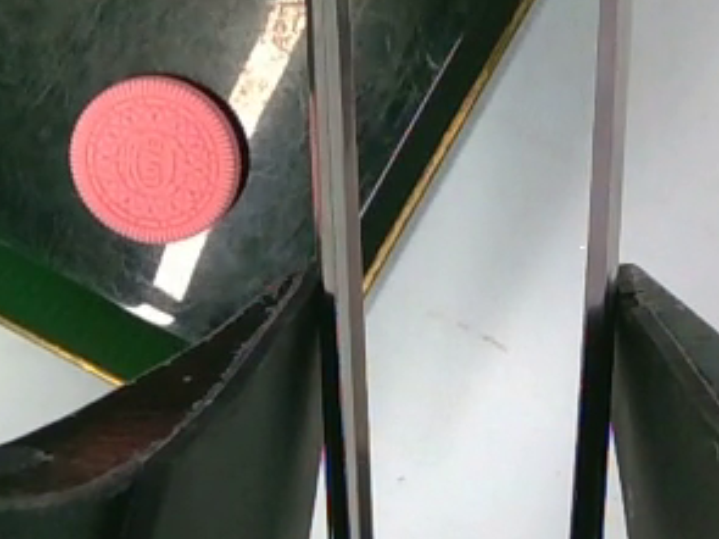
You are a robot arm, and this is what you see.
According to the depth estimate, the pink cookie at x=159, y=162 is 26 centimetres from the camera.
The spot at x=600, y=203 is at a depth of 25 centimetres.
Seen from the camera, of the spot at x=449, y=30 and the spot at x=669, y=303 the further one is the spot at x=449, y=30.
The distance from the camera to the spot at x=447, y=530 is 29 centimetres.
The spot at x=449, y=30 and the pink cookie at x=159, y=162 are 8 centimetres apart.
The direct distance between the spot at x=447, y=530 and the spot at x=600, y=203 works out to 11 centimetres.
